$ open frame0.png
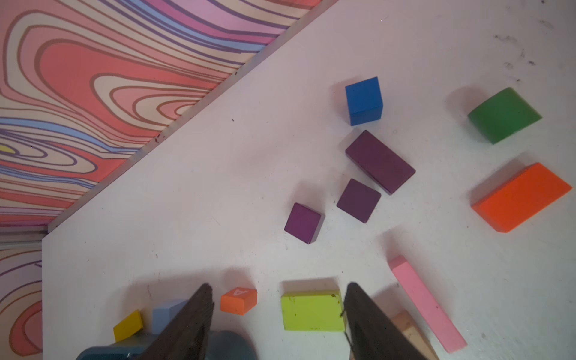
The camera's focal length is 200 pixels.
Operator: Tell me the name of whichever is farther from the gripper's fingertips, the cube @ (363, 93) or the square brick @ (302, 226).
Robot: the cube
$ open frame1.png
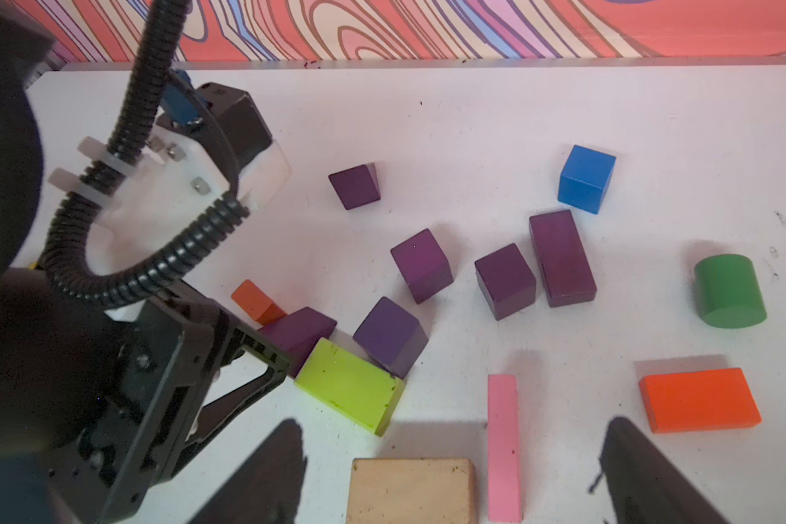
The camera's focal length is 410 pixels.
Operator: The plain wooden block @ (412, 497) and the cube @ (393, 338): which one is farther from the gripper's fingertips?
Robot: the cube
